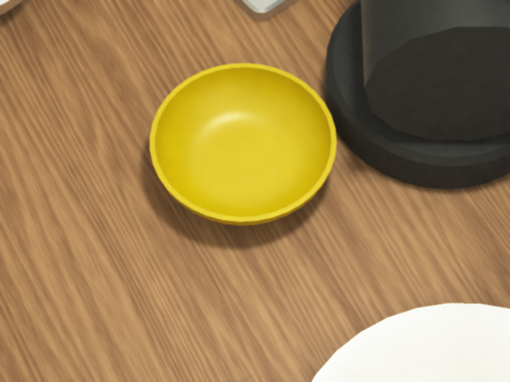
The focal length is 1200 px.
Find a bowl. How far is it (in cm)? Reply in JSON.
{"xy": [243, 143], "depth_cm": 73.4}
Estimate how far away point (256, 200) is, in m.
0.714
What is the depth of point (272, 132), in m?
0.738
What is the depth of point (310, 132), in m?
0.728
